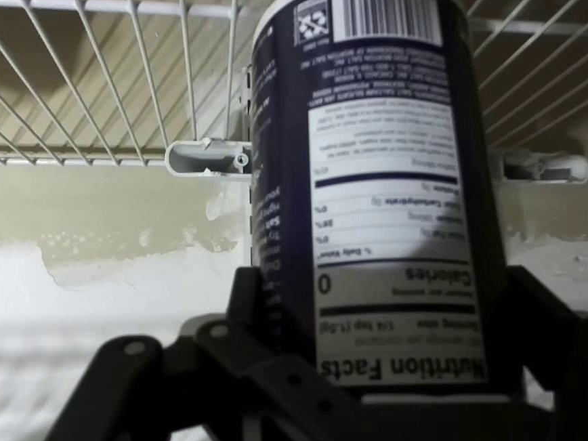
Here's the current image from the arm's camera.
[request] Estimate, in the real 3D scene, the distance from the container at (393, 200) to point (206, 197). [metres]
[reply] roughly 0.383 m
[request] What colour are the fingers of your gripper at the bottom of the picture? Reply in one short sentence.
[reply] The gripper fingers are black.
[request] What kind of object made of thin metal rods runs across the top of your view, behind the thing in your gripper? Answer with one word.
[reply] Shelf
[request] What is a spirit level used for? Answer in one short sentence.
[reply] It is used to check whether a surface is perfectly horizontal or vertical.
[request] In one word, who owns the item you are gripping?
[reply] Unknown
